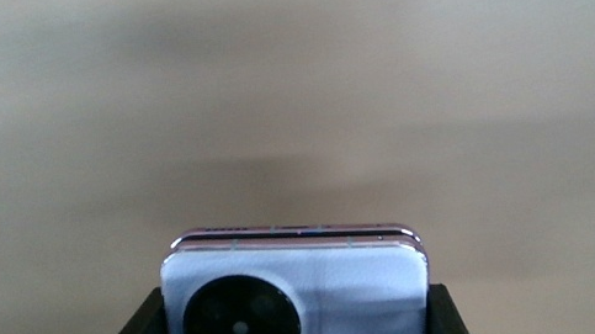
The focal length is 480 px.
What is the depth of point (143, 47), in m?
0.23
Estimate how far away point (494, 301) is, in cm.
26.0
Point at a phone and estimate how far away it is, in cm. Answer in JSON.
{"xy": [295, 314], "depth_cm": 13.0}
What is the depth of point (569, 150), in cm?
23.6
